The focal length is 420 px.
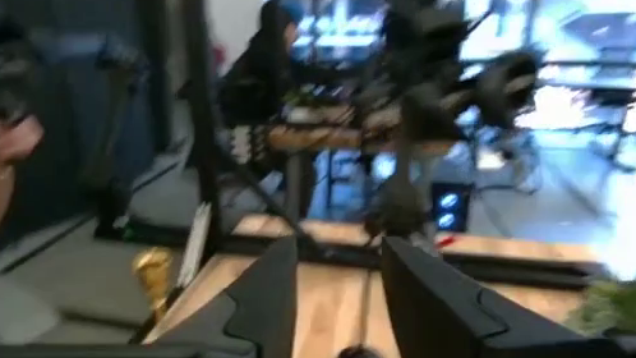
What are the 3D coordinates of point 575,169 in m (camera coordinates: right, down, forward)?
(2.471, -0.091, 4.025)

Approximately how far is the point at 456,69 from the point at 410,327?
0.376 m

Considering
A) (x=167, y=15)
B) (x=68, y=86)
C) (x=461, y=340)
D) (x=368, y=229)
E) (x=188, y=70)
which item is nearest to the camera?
(x=461, y=340)

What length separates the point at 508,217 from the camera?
9.880 ft

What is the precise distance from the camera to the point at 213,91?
29.30 inches

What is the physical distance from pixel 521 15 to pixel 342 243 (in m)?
4.428

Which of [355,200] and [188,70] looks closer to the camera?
[188,70]

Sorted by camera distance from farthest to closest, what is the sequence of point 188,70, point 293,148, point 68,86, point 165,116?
point 165,116
point 68,86
point 293,148
point 188,70

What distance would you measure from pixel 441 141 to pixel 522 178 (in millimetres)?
3478

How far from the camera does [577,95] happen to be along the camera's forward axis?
14.380 feet

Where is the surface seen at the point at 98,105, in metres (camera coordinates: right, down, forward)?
(-1.630, -0.546, 3.049)

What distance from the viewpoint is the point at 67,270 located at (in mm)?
2304

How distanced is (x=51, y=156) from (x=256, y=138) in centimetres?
168.2

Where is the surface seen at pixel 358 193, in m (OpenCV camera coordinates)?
(0.297, 0.110, 3.106)

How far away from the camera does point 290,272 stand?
0.279 feet

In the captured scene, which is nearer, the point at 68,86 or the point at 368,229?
the point at 368,229

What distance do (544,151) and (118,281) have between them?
4.353m

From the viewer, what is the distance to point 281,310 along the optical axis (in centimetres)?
7.3

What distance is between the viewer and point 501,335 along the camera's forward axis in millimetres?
60

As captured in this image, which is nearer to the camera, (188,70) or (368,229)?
(188,70)

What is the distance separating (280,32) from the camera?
1.835 metres

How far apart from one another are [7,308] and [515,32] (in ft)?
15.871

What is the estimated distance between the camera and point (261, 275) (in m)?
0.080
